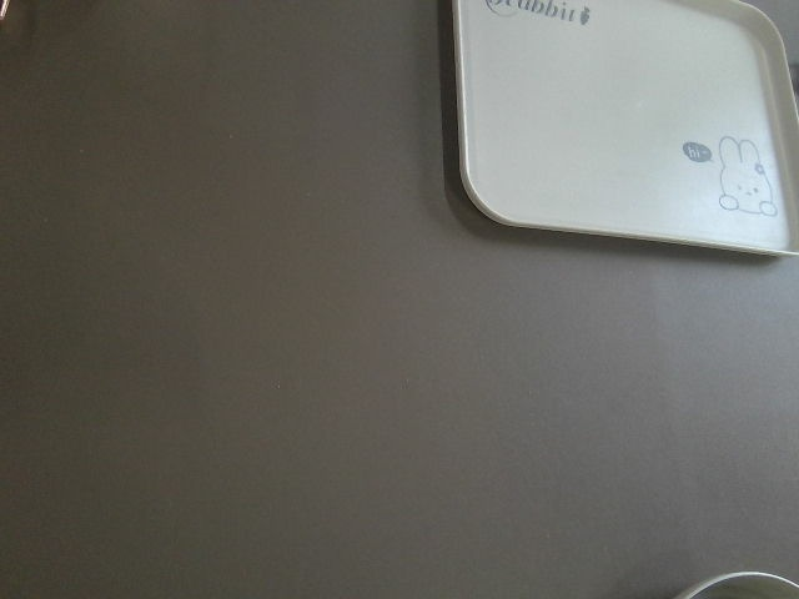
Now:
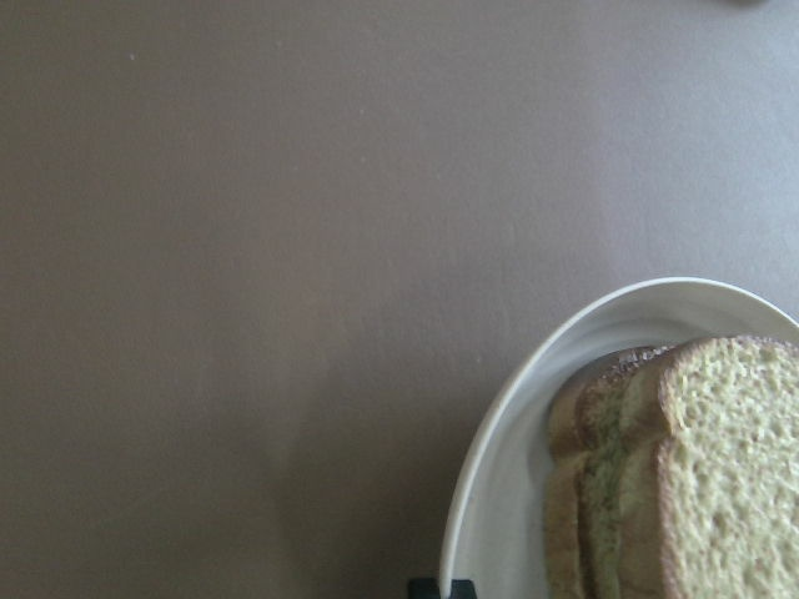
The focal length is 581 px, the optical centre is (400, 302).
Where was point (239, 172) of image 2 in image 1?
[491, 527]
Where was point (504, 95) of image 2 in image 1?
[622, 450]
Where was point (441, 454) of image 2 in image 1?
out of view
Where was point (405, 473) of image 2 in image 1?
out of view
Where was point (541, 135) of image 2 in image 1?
[643, 472]
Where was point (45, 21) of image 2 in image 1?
[400, 456]
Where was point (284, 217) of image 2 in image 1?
[513, 551]
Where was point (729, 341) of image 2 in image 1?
out of view
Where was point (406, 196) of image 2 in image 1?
[573, 526]
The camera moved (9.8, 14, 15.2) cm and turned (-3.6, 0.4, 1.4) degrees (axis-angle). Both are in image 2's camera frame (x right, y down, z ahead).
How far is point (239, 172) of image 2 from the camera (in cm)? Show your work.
Match in image 1: (491, 527)
Lens distortion: small
Corrected for the turn = (491, 527) rotated by (3.6, -0.4, -1.4) degrees = (490, 484)
Disparity in y = 484 - 172 = 312 px
Pixels from centre = 484 - 302 = 182 px
Depth = (focal length * move down - pixels from centre * move ahead) / disparity = (581 * 14 - 182 * 15.2) / 312 = (8134 - 2766.4) / 312 = 5367.6 / 312 = 17.2 cm
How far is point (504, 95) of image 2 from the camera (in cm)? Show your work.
Match in image 1: (622, 450)
Lens distortion: small
Corrected for the turn = (622, 450) rotated by (3.6, -0.4, -1.4) degrees = (617, 406)
Disparity in y = 406 - 95 = 311 px
Pixels from centre = 406 - 302 = 104 px
Depth = (focal length * move down - pixels from centre * move ahead) / disparity = (581 * 14 - 104 * 15.2) / 311 = (8134 - 1580.8) / 311 = 6553.2 / 311 = 21.1 cm
